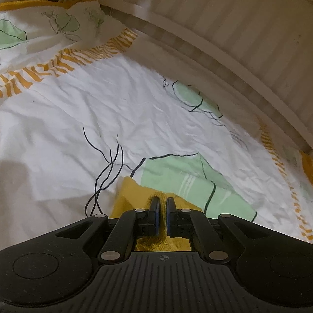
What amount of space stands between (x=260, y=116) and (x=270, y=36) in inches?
19.42

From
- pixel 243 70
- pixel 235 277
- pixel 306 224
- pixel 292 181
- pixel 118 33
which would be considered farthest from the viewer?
pixel 243 70

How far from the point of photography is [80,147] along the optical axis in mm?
239

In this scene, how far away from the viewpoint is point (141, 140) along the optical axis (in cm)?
32.4

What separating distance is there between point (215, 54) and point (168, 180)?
0.84 meters

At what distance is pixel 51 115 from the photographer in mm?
246

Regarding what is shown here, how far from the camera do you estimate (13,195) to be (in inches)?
5.47

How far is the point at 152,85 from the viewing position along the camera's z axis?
0.54 m

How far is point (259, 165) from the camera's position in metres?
0.51

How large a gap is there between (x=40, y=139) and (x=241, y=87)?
101.3cm

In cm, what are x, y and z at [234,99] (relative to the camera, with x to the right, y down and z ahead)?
(39.3, -29.5, 84.1)

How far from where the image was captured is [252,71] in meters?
0.85

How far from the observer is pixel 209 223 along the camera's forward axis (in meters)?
0.08

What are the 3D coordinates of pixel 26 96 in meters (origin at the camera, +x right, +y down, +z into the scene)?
(-0.225, -0.104, 0.244)

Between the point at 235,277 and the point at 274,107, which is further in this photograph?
the point at 274,107

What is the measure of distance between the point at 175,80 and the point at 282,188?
1.888ft

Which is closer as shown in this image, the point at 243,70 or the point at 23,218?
the point at 23,218

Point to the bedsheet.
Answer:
[68, 133]

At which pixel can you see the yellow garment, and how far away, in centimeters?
(129, 192), 21.6 centimeters
